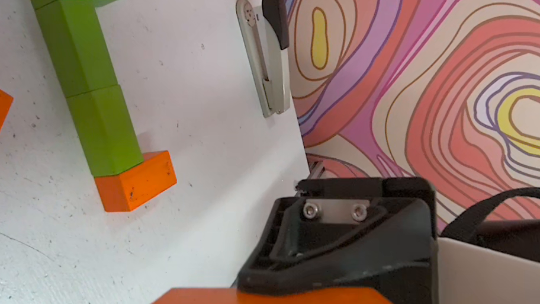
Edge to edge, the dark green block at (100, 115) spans 4 cm.
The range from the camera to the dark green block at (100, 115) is 30 cm.
